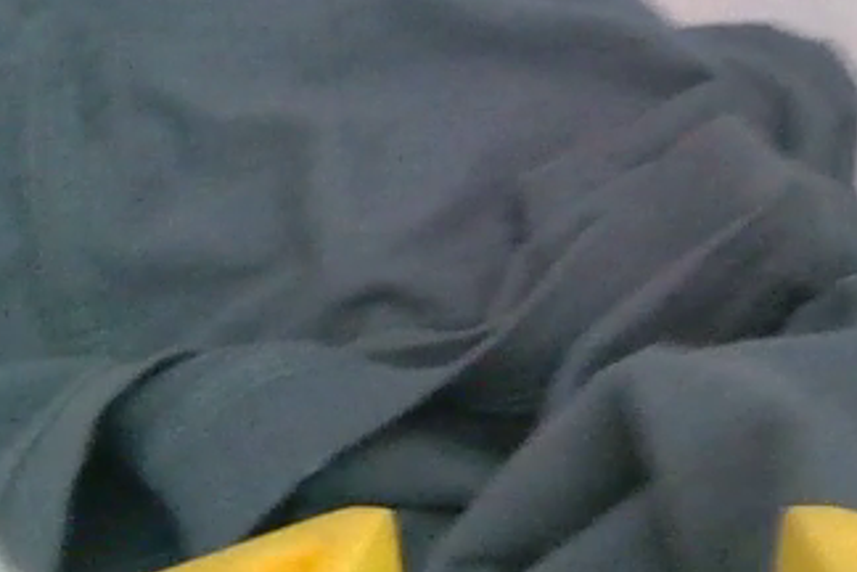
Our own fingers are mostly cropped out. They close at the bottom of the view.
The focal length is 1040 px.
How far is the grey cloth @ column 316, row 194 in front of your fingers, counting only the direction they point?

Around 17.3 centimeters to go.

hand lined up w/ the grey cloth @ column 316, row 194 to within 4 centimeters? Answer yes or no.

no

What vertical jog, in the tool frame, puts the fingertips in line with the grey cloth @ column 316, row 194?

Go 5.1 centimeters down.

